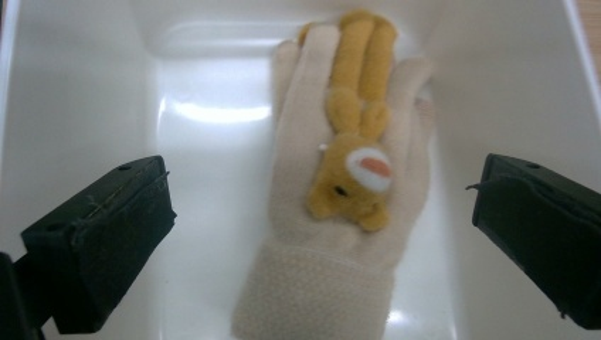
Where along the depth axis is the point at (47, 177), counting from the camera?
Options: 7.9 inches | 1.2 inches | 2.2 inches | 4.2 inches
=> 4.2 inches
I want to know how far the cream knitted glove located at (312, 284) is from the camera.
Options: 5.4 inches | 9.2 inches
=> 5.4 inches
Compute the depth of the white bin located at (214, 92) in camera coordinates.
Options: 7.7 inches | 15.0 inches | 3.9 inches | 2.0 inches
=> 7.7 inches
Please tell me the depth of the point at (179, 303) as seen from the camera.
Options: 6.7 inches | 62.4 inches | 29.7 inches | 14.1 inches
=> 6.7 inches
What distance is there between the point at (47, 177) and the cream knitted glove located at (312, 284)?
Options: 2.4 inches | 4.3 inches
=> 4.3 inches
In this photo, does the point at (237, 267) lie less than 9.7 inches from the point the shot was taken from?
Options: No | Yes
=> Yes
